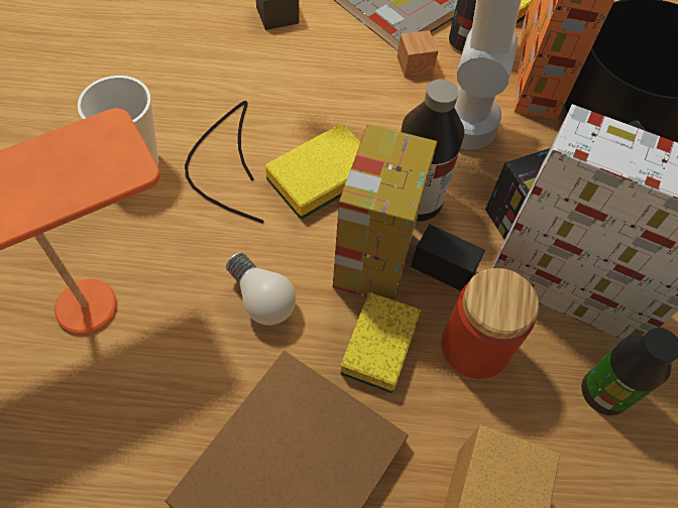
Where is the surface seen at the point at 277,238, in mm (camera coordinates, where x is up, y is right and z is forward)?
(17, -68, 729)

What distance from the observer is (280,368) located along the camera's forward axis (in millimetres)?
628

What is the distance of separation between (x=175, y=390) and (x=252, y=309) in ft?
0.358

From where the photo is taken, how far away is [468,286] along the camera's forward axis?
22.87 inches

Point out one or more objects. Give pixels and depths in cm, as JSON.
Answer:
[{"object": "bottle", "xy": [631, 371], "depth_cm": 56.9}, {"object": "box", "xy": [379, 211], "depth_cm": 55.8}, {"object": "sponge", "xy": [379, 342], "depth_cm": 64.1}]

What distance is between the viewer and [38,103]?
32.10 inches

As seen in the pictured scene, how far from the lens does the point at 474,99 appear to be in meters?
0.749

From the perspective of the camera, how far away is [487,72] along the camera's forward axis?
70.0 cm

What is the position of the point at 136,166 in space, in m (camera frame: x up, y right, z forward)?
(0.069, -0.161, 0.515)

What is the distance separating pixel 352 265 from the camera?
0.647m

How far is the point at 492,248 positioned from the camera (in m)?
0.734

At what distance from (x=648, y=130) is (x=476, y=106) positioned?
0.683 feet

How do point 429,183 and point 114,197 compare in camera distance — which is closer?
point 114,197

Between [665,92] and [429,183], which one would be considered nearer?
[429,183]

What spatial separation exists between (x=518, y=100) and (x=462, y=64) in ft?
0.512

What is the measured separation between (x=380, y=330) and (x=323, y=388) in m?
0.082

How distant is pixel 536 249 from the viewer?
63.2 centimetres
